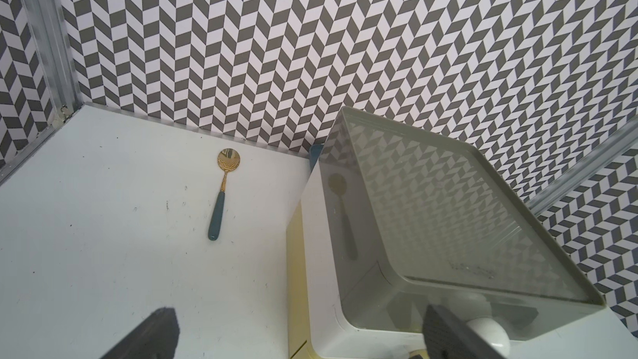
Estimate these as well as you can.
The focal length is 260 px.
<question>What forward advance puts the fingertips level with the gold spoon near (227, 159)?</question>
<answer>37.6 cm</answer>
<question>In which lateral direction, left or right, does the gold spoon near (227, 159) sit relative to the gripper?</question>
<answer>left</answer>
